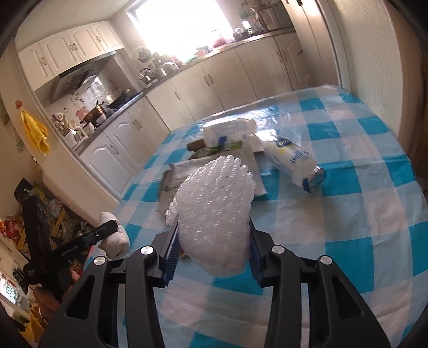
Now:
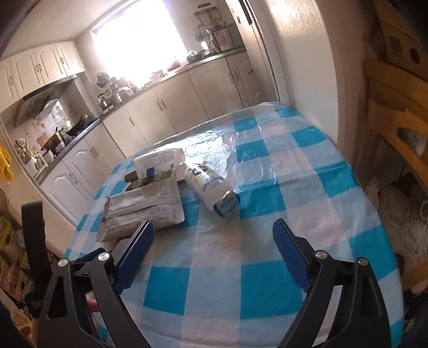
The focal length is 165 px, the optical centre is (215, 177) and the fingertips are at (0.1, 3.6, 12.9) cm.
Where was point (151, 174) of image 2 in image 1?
[222, 143]
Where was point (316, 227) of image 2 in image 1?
[385, 212]
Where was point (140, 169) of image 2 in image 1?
[211, 137]
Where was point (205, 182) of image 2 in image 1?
[293, 155]
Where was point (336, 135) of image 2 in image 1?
[397, 127]
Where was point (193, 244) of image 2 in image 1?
[274, 219]
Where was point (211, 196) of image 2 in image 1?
[300, 170]
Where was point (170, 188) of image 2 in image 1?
[246, 159]
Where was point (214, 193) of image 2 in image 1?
[305, 166]
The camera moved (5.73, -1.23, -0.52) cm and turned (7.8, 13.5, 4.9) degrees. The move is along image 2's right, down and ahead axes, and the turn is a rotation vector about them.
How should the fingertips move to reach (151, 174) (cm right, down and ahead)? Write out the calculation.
Same point in image 1: (222, 143)
Lens distortion: too large to triangulate
Depth by eye: about 27.9 cm
Right of the camera: about -11.4 cm
Down from the camera: about -0.5 cm
Offset = (right, down, depth) - fingertips = (-11.4, -0.5, 27.9) - (0.1, 3.6, 12.9) = (-11.5, -4.1, 15.0) cm
Would the fingertips close on that exact spot? no
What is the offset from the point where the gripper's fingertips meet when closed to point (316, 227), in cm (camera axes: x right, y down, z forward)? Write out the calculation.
Same point in image 1: (385, 212)
Lens distortion: too large to triangulate
Depth by eye: about 14.3 cm
Right of the camera: about 10.6 cm
Down from the camera: about 5.2 cm
Offset = (right, down, depth) - fingertips = (10.6, 5.2, 14.3) - (0.1, 3.6, 12.9) = (10.5, 1.6, 1.4) cm
Would the fingertips close on that exact spot? no
